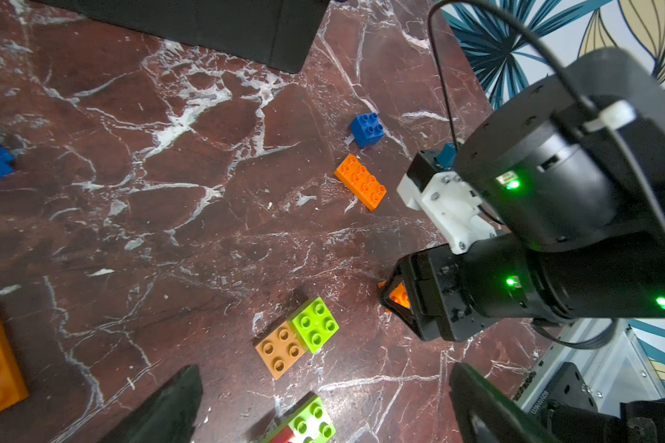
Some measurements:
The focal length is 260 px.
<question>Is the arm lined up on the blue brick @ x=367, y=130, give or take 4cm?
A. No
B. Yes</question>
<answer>A</answer>
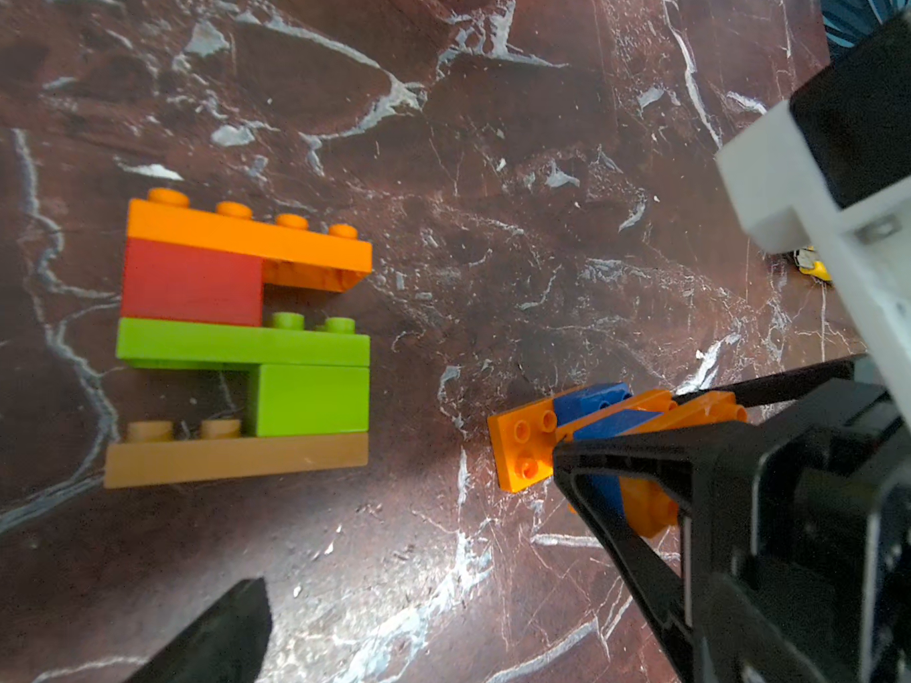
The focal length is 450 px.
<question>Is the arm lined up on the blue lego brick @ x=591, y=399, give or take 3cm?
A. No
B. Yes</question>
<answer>A</answer>
